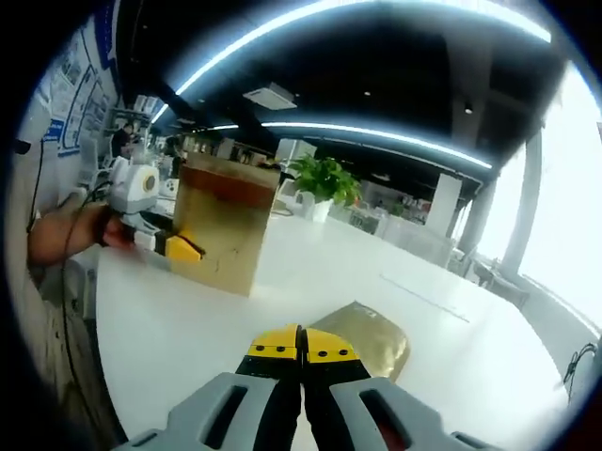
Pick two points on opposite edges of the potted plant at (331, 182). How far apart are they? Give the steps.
Real span ≈ 25.7 cm
Endpoints: (300, 192), (352, 177)
Span in pixels = sqrt((352 - 300)^2 + (192 - 177)^2) = 54 px
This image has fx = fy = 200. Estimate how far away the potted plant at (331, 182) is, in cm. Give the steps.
Distance from the camera = focal length * real span / span in pixels = 200 * 25.7 / 54 = 95.2 cm
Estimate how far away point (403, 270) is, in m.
0.62
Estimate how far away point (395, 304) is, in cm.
36.4
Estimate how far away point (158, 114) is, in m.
3.74
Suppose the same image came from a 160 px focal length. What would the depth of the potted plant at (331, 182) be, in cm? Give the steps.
Distance from the camera = focal length * real span / span in pixels = 160 * 25.7 / 54 = 76.1 cm
